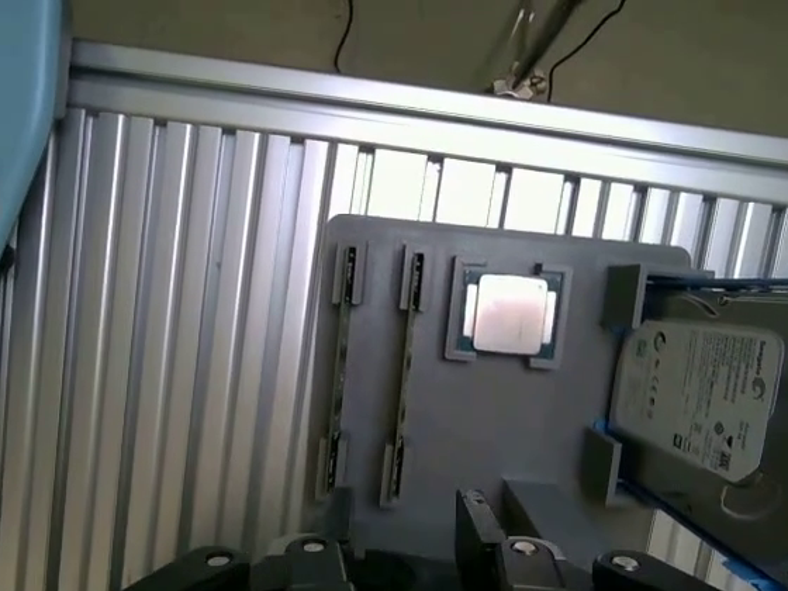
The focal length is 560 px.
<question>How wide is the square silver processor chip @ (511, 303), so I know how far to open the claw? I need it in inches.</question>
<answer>1.5 in</answer>
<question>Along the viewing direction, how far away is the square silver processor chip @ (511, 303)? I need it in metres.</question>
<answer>0.300 m</answer>
